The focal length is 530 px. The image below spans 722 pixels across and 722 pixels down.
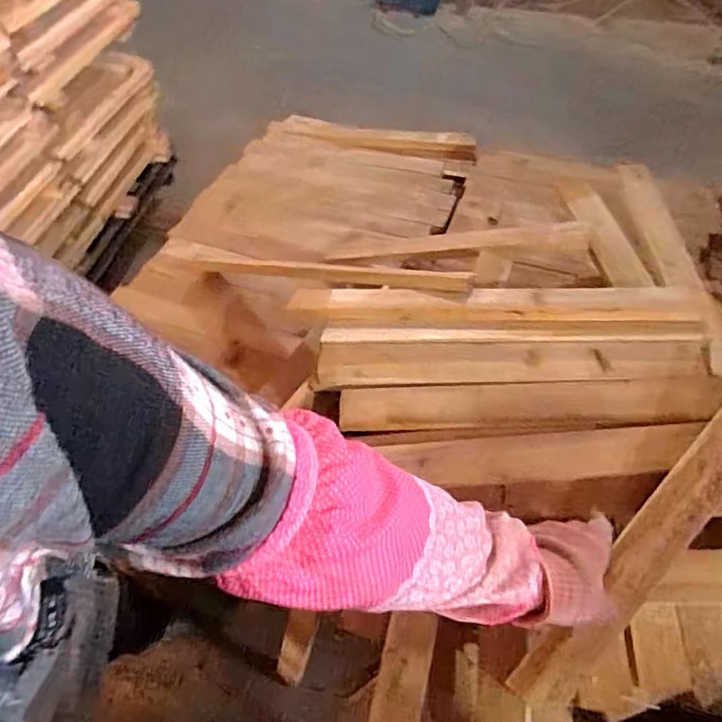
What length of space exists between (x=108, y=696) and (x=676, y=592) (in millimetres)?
1043

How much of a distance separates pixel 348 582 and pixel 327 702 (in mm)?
924

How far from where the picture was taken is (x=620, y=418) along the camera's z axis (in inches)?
23.47

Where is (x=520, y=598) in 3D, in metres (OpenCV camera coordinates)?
(0.117, 0.174, 0.377)

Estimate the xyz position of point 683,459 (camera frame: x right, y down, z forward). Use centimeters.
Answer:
(34.4, 10.5, 55.6)

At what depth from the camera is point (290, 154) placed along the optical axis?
1.304 meters

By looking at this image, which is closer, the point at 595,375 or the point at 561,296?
the point at 595,375

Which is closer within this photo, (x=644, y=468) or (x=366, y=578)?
(x=366, y=578)

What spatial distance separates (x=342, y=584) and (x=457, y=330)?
45.8cm

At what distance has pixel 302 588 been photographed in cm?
28.1

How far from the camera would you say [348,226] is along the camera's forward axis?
1.126 meters

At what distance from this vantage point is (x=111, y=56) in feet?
5.435

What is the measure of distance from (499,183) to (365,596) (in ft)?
3.596

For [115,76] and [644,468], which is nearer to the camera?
[644,468]

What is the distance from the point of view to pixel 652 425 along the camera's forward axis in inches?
23.07

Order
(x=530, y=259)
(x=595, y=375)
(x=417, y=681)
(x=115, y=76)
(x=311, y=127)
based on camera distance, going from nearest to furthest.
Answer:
1. (x=417, y=681)
2. (x=595, y=375)
3. (x=530, y=259)
4. (x=311, y=127)
5. (x=115, y=76)

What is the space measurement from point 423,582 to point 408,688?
0.283 m

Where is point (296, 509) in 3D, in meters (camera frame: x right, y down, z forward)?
(-0.032, 0.073, 0.255)

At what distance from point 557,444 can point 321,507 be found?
0.403 metres

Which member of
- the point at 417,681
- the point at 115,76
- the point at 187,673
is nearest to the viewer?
the point at 417,681

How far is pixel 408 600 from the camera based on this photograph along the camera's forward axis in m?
0.325

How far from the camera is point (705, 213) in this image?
119.5 cm

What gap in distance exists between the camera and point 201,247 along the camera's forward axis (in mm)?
1068
